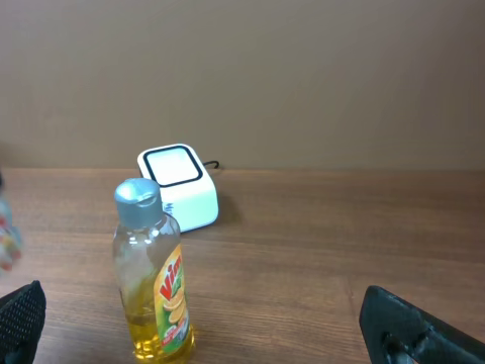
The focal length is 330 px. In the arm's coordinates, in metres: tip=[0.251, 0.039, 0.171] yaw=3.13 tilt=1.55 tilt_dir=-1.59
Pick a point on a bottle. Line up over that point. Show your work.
Bottle: pixel (147, 248)
Going straight down, the gripper lands: below the image
Gap right in the image: about -0.043 m
Gap up in the image: about 0.114 m
Image right, in the arm's axes = (cos(yaw), sin(yaw)) = (cos(3.13), sin(3.13)) = (-1.000, 0.012)
Image up, in the arm's axes = (-sin(yaw), cos(yaw)) = (-0.012, -1.000)
Move = gap right * image right + gap up * image up = -0.043 * (-1.000, 0.012) + 0.114 * (-0.012, -1.000) = (0.042, -0.115) m
Goal = tip + move = (0.251, 0.039) + (0.042, -0.115) = (0.293, -0.076) m
Distance to move = sqrt(0.042^2 + (-0.115)^2) = 0.122 m
Lined up before moving (within 0.02 m)? 0.122 >= 0.02, so no
